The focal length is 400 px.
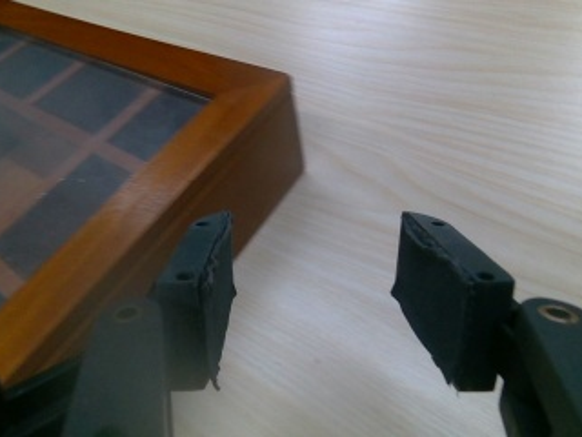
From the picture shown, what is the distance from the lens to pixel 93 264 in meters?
0.132

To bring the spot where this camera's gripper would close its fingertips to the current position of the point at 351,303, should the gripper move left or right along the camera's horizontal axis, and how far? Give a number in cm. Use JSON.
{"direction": "right", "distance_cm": 2.1}

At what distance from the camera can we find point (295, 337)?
16.8cm

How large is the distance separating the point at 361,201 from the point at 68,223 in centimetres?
13.4

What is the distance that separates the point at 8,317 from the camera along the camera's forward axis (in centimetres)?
12.4

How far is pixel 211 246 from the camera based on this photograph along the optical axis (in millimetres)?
84

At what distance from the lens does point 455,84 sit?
0.242m

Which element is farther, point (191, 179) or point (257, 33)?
point (257, 33)

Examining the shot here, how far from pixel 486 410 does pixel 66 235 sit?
16.9 cm

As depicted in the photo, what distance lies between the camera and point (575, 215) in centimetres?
18.1

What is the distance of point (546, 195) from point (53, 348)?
21.4 centimetres

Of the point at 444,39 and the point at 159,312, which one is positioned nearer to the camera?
the point at 159,312

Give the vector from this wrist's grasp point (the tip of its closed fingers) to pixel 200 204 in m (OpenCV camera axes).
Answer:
(-0.042, -0.014, 0.043)

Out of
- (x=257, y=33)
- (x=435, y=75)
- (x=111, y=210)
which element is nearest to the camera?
(x=111, y=210)

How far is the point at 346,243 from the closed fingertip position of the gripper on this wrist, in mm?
81

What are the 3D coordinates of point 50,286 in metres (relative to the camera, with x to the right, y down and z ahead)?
(-0.081, 0.023, 0.129)

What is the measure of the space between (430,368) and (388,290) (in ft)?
0.116

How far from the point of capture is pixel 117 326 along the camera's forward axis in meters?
0.064

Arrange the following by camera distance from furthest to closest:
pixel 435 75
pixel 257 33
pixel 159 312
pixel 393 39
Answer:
pixel 257 33 > pixel 393 39 > pixel 435 75 > pixel 159 312

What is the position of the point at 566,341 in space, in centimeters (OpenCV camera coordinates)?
(4.3, 1.9, 6.2)

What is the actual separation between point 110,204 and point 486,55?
9.49 inches

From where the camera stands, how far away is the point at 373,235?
19.1 cm

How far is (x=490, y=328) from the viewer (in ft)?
0.242

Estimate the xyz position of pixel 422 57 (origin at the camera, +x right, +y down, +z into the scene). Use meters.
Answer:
(0.087, -0.106, 0.262)

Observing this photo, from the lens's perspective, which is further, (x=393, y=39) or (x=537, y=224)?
(x=393, y=39)

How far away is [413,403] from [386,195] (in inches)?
3.85

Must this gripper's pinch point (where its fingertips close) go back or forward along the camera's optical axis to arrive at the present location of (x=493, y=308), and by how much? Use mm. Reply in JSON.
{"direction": "back", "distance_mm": 40}
